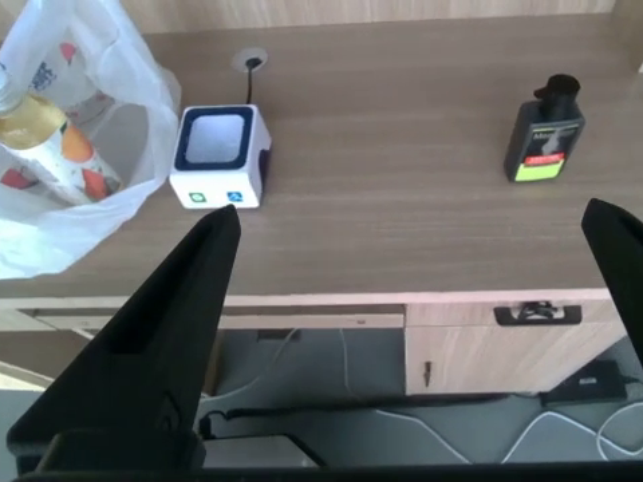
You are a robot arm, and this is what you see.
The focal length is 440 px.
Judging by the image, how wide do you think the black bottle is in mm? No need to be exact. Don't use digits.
Sixty-eight millimetres
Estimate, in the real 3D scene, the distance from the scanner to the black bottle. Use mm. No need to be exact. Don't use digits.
Three hundred fifty-two millimetres
